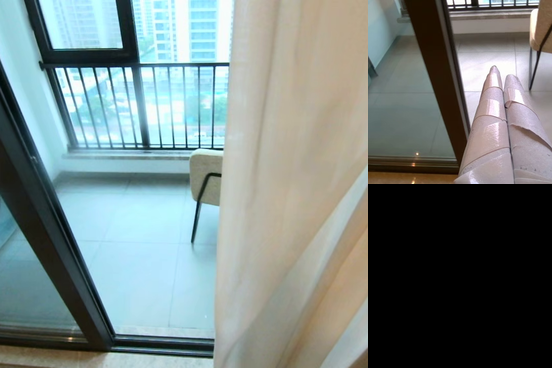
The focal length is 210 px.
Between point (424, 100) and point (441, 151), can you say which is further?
point (441, 151)

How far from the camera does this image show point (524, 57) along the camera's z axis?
1.988 meters

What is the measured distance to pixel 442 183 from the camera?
1184 millimetres

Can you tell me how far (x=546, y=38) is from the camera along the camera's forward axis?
4.440 ft

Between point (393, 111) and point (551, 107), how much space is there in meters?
1.145

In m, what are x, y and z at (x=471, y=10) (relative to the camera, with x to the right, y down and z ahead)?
(0.123, -0.848, 2.250)

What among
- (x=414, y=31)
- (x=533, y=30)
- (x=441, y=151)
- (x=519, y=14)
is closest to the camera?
(x=414, y=31)

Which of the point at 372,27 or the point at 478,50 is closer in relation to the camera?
the point at 372,27

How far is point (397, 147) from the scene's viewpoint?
1.142 m

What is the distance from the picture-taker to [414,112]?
885 millimetres

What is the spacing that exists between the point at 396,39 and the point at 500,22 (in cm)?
179.6

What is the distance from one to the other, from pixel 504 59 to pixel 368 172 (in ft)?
4.701

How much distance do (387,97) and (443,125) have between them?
251mm

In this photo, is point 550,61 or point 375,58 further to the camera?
point 550,61

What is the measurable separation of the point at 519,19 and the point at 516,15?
7.4cm

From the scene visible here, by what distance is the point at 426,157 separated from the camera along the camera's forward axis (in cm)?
116.9

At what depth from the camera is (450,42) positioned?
0.640 m

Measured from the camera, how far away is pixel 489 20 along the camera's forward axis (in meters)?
2.225

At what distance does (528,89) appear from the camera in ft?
5.417

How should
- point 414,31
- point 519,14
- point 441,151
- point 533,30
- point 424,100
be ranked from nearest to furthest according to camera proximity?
point 414,31 → point 424,100 → point 441,151 → point 533,30 → point 519,14

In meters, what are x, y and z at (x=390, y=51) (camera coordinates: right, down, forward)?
(-0.210, -0.121, 0.679)

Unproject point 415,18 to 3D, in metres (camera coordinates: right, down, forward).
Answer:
(-0.111, -0.188, 0.566)

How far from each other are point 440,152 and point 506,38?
61.98 inches
